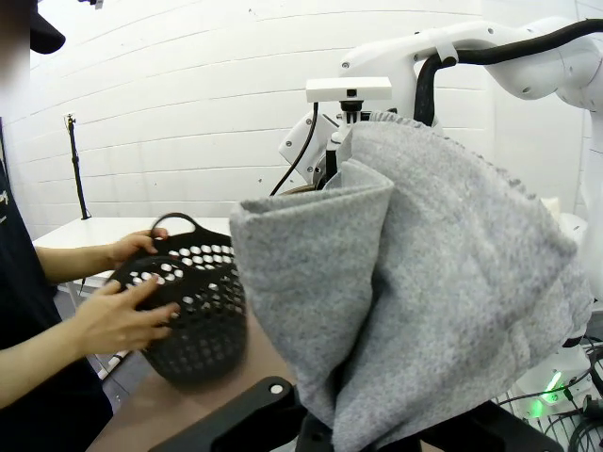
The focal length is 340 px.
Depth reading at the cloth at [443, 291]?
-> 0.2 feet.
How far is the point at [45, 228] from me, looking through this camera?
a. 11.6 feet
b. 5.0 feet
c. 17.6 feet
d. 7.6 feet
-> d
What distance is the point at [34, 197] from the camera at?
a. 14.8 feet
b. 7.3 feet
c. 5.2 feet
d. 10.4 feet
-> b
Find the depth of the point at [119, 48].
a. 8.8 feet
b. 14.1 feet
c. 5.5 feet
d. 22.4 feet
-> c
distance from camera to the point at [404, 408]?
a. 0.2 feet
b. 0.1 feet
-> a
